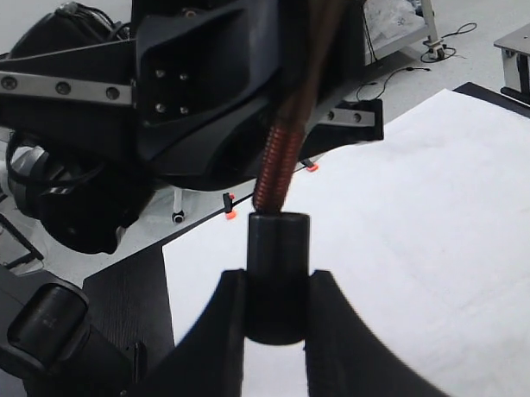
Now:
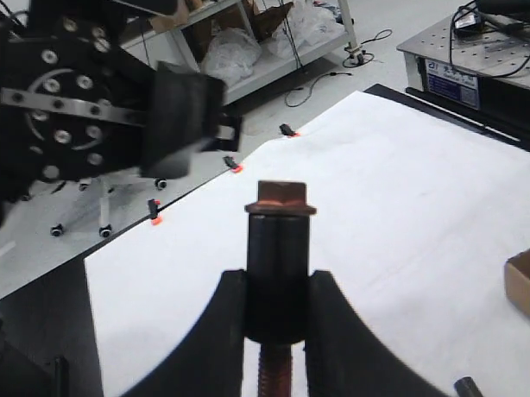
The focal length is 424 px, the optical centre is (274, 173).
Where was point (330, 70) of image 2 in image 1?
[406, 65]
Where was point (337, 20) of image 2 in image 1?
[416, 12]
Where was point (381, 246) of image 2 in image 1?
[475, 264]
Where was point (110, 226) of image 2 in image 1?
[182, 212]
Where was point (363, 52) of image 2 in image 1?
[444, 46]
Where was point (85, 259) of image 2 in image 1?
[163, 246]
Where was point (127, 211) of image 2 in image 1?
[199, 198]
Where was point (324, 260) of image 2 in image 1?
[410, 275]
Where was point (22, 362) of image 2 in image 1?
[105, 346]
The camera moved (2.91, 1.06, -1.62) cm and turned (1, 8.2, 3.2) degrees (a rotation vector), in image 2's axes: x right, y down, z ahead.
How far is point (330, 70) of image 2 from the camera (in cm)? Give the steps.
In image 1: (406, 65)
Lens distortion: small
Corrected for the turn = (406, 65) rotated by (-1, -8.2, -3.2) degrees = (336, 71)
Shift in x = 336 − 330 = 6 px, too small to triangulate
Depth ≈ 246.2 cm
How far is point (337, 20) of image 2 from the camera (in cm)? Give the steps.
In image 1: (416, 12)
Lens distortion: small
Corrected for the turn = (416, 12) rotated by (-1, -8.2, -3.2) degrees = (342, 20)
Shift in x = 342 − 337 = 5 px, too small to triangulate
Depth ≈ 245.4 cm
